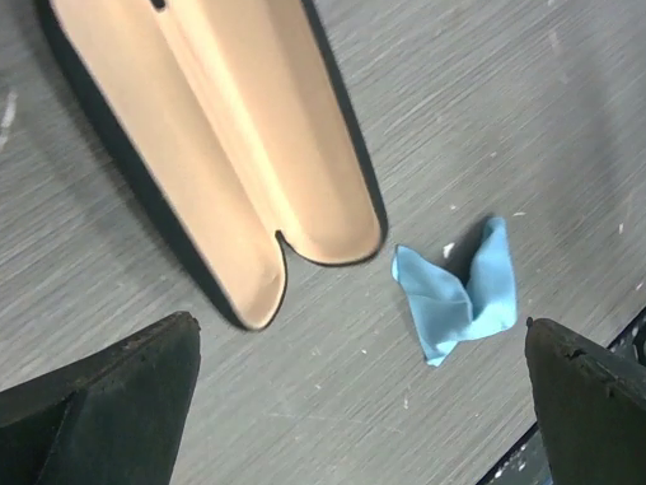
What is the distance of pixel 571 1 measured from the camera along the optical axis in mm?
347

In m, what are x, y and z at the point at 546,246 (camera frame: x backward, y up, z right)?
(-0.389, -0.003, 0.163)

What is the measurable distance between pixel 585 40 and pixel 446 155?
0.14 metres

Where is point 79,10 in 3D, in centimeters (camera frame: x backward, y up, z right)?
(-21.8, 8.8, -9.2)

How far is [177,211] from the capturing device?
0.836ft

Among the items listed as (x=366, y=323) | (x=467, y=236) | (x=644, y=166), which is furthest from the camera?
(x=644, y=166)

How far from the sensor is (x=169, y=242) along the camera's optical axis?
10.28 inches

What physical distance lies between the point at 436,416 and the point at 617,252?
0.681 ft

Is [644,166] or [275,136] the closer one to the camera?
[275,136]

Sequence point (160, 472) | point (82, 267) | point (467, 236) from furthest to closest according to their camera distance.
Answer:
point (467, 236) > point (82, 267) > point (160, 472)

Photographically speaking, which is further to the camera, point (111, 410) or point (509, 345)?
point (509, 345)

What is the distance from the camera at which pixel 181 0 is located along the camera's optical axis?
226 millimetres

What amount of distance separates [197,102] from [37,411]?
184mm

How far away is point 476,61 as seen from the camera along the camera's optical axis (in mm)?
321

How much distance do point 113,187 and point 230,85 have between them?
67 millimetres

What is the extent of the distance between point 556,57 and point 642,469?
330mm

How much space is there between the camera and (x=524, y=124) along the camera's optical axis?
1.152 feet

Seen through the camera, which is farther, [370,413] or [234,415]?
[370,413]

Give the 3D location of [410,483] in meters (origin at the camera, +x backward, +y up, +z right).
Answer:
(-0.376, -0.169, 0.062)

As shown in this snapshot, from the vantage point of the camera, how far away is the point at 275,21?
0.735ft

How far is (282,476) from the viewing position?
1.060 feet

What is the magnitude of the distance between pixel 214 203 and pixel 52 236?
0.07 meters

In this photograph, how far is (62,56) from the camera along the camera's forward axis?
0.23m
